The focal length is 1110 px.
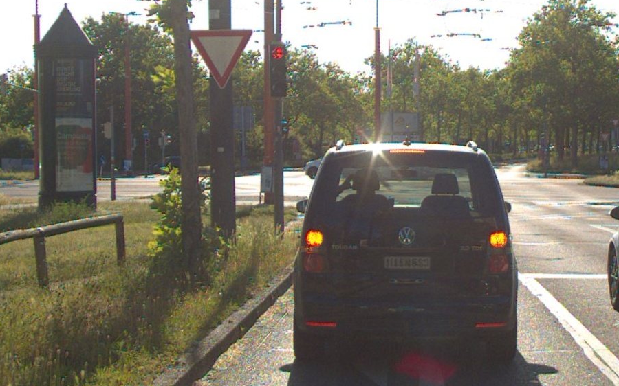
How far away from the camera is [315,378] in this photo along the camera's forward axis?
26.0 ft

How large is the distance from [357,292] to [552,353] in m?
1.87

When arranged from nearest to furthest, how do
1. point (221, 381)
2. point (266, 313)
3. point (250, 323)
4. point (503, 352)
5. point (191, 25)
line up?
point (221, 381) < point (503, 352) < point (250, 323) < point (266, 313) < point (191, 25)

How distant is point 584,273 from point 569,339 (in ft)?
18.3

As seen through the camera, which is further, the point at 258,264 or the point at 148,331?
the point at 258,264

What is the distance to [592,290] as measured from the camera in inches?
509

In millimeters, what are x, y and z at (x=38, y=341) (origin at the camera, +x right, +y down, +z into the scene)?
(-1865, 977, 7937)

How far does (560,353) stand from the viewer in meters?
8.78

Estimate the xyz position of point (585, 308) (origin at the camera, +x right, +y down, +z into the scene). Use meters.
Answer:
(2.85, 1.15, 11.34)

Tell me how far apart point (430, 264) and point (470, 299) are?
0.38 m

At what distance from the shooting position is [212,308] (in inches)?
405

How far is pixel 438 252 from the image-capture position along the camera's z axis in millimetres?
8011

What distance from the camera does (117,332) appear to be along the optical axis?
27.8 ft

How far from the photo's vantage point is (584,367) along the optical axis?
321 inches

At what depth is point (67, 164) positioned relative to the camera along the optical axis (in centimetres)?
3050

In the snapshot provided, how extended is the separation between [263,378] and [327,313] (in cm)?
62

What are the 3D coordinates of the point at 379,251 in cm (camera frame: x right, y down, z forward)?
(49, 39, 768)

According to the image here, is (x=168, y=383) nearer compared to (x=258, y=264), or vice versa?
(x=168, y=383)

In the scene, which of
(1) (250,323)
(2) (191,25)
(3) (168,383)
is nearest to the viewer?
(3) (168,383)

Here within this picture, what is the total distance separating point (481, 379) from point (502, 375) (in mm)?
228

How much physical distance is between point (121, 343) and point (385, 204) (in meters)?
2.75

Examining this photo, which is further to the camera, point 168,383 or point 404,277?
point 404,277

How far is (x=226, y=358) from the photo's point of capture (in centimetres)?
854
